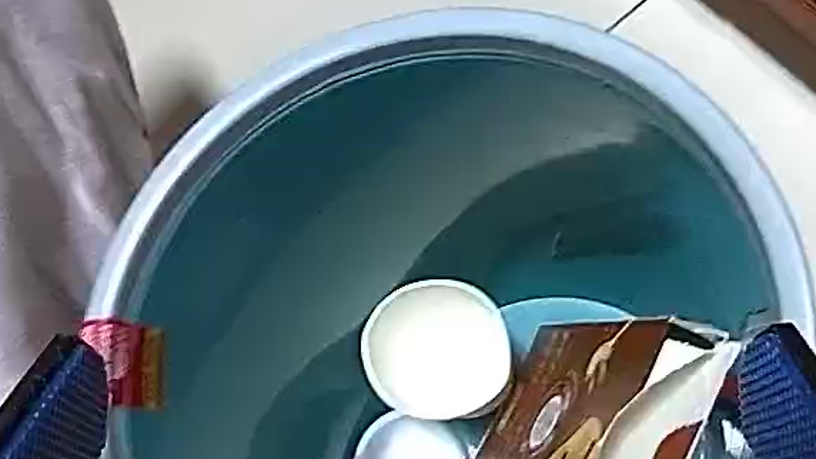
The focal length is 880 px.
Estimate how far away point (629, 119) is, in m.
0.288
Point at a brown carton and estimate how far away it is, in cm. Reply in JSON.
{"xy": [589, 431], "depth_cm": 32.7}
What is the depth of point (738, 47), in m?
0.742
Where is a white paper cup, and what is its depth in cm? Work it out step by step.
Pixel: (435, 345)
Opposite edges: (361, 350), (511, 350)
Size in pixels = 511 − 361 = 150 px
Physical size ≈ 7.4 cm
Depth = focal length × physical size ÷ size in pixels = 880 × 7.4 ÷ 150 = 43.4 cm
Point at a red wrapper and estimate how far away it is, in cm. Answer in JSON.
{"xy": [133, 359], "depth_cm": 28.5}
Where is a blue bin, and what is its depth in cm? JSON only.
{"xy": [297, 188], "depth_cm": 34.6}
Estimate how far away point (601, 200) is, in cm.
36.2
